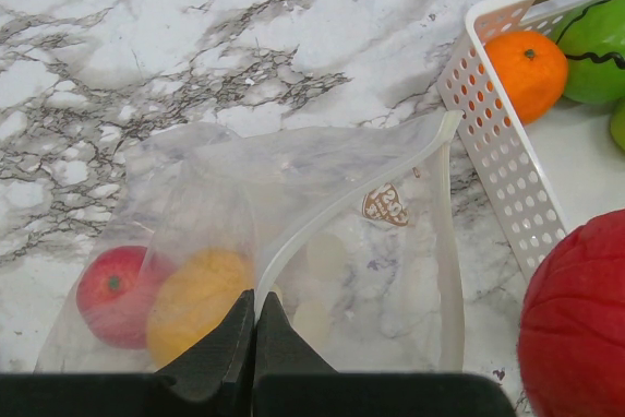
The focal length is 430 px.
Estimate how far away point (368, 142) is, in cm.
36.9
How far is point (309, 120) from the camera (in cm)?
37.9
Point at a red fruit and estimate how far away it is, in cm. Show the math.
Position in the image: (117, 295)
Edges: (102, 339), (138, 245)
Apparent size = sqrt((138 - 102)^2 + (339 - 245)^2) = 101 px
True size ≈ 6.9 cm
Depth = focal length * true size / apparent size = 430 * 6.9 / 101 = 29.4 cm
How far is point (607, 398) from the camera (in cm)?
8.9
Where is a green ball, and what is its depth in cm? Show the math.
Position in the image: (589, 34)
Edges: (587, 4), (587, 102)
Apparent size = 102 - 4 = 98 px
True size ≈ 7.3 cm
Depth = focal length * true size / apparent size = 430 * 7.3 / 98 = 32.0 cm
